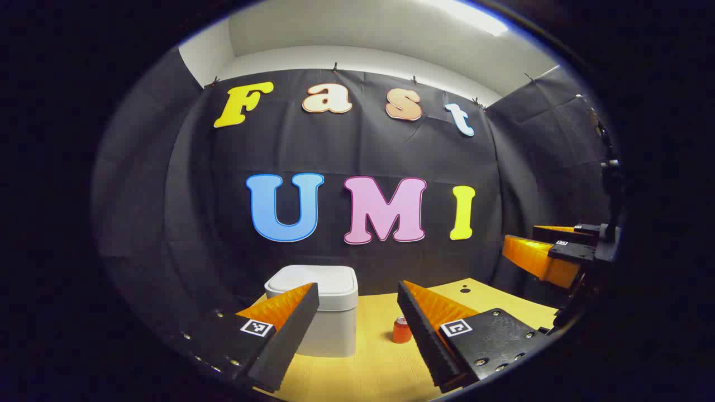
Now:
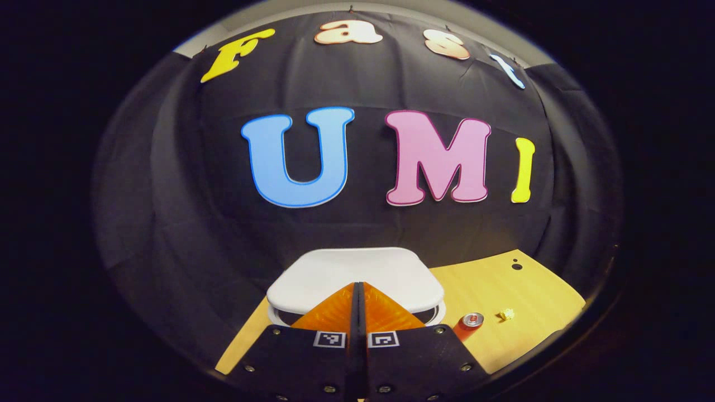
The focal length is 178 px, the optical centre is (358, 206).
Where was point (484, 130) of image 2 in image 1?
[419, 186]
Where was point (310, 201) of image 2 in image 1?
[292, 238]
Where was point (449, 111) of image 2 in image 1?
[391, 174]
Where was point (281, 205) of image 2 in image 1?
[272, 239]
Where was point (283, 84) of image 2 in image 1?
[278, 150]
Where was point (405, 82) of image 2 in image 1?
[361, 151]
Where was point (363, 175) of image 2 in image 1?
[328, 222]
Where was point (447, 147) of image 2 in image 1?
[388, 202]
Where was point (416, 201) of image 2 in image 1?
[365, 241]
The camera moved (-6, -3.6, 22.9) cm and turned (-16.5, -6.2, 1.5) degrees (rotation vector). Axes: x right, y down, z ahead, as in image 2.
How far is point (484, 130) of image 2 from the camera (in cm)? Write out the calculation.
Same point in image 1: (419, 186)
Lens distortion: too large to triangulate
Estimated depth ≈ 42.3 cm
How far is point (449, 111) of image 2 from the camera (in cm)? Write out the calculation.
Same point in image 1: (391, 174)
Lens distortion: too large to triangulate
Estimated depth ≈ 41.8 cm
